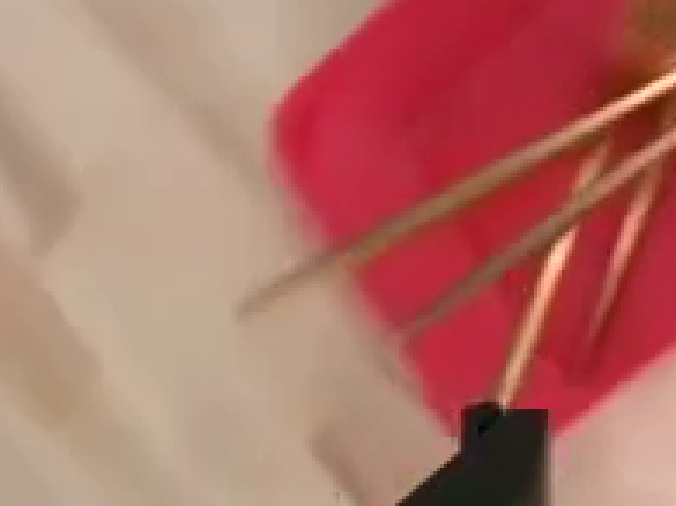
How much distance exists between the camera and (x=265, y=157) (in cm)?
42.4

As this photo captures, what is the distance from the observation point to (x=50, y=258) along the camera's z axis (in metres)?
0.48

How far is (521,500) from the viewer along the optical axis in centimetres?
8.3

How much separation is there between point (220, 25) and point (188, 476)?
0.550 ft

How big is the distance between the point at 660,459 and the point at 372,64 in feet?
0.51

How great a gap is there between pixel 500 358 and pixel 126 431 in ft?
0.53

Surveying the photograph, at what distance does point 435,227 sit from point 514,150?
3.9 centimetres

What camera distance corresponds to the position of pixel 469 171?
0.38 m

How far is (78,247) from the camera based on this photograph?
46.9 centimetres

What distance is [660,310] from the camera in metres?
0.35

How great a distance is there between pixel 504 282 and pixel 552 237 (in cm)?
2.3

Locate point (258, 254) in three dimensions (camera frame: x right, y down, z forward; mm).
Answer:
(-26, 1, 427)

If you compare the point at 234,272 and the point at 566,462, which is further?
the point at 234,272

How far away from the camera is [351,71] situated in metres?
0.34

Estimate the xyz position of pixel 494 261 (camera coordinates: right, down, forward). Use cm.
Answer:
(5.3, 0.3, 37.5)

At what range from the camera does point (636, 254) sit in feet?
1.15

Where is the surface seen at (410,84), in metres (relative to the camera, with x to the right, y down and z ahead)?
(0.025, -0.054, 0.368)

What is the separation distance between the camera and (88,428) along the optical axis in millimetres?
470
